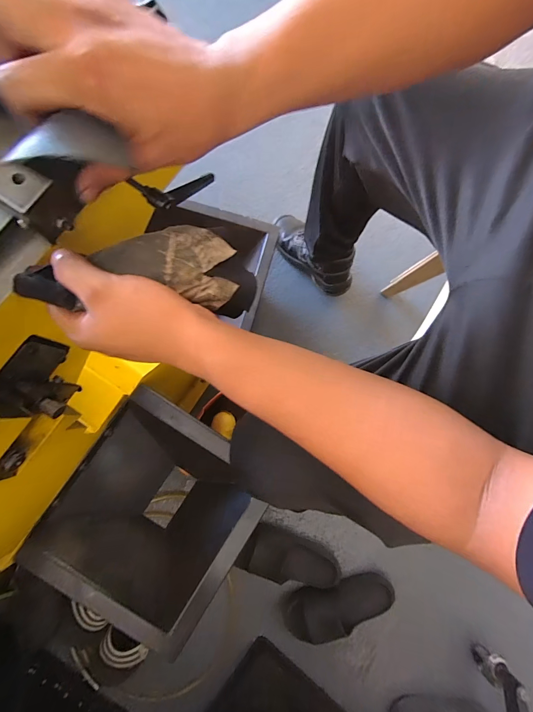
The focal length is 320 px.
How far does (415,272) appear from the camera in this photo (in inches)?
30.35

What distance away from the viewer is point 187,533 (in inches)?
19.74

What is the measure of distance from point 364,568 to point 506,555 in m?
0.74

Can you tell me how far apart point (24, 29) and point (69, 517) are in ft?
1.83

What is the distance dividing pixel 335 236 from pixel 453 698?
116.0cm

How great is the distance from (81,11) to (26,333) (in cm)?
23.6

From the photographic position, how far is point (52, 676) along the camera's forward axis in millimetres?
677

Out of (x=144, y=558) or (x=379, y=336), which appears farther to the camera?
(x=379, y=336)

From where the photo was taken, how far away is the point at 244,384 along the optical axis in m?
0.22

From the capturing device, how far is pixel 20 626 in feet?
2.35

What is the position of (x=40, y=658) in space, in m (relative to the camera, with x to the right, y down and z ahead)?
(-0.488, 0.654, 0.683)

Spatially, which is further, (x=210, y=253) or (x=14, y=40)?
(x=210, y=253)

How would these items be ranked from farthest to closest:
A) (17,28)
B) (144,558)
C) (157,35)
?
(144,558)
(157,35)
(17,28)

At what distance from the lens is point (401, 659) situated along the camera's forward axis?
82.6cm

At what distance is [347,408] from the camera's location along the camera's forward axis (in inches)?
8.57

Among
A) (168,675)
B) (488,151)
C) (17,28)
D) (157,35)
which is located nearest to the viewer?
(17,28)

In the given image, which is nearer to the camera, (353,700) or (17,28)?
(17,28)

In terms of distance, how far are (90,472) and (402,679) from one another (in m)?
0.93

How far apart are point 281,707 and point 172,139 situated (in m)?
1.11

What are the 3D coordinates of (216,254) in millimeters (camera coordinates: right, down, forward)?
(-44, -89, 276)

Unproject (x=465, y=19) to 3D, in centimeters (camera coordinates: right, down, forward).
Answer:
(12.8, -21.7, 20.4)

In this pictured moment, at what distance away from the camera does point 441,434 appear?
22.0 centimetres

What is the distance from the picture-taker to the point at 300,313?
2.974 ft
